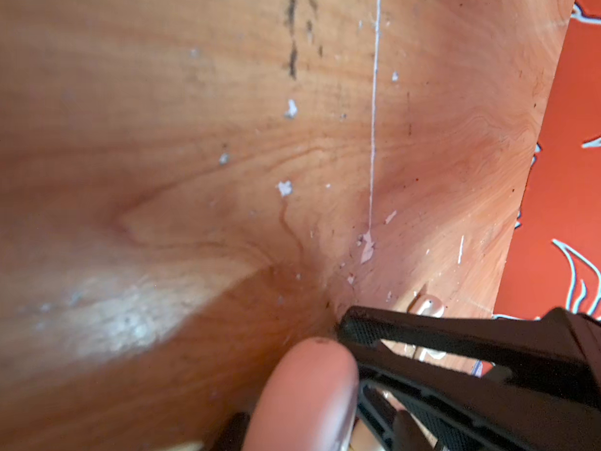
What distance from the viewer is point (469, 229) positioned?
10.96 inches

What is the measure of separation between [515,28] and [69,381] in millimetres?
309

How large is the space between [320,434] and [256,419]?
0.015 meters

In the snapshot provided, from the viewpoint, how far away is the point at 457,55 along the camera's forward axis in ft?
0.525

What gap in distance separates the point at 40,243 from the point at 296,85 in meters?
0.059

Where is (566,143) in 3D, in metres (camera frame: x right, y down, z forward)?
(0.475, -0.137, 0.569)

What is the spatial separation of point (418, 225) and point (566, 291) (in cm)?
63.5

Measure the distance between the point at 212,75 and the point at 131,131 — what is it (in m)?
0.018

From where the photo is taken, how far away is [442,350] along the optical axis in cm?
12.4

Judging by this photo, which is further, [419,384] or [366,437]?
[366,437]

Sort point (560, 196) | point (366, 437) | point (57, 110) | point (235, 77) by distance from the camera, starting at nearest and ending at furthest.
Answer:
1. point (57, 110)
2. point (235, 77)
3. point (366, 437)
4. point (560, 196)

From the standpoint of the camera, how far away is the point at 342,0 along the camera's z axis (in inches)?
3.42

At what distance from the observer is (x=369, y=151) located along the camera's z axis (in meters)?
0.115

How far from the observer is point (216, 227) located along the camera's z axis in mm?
72

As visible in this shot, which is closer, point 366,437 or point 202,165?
point 202,165

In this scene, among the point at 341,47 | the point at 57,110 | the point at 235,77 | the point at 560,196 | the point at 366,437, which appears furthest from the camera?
the point at 560,196

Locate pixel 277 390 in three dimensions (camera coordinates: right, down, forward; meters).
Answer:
(-0.006, 0.038, 0.080)

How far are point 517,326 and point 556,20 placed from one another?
422 mm

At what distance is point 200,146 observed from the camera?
6.5 cm

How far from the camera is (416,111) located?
13.8cm

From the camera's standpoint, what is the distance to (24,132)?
0.045 m

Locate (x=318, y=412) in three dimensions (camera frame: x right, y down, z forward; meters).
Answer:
(0.005, 0.042, 0.077)

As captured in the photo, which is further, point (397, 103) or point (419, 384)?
point (397, 103)
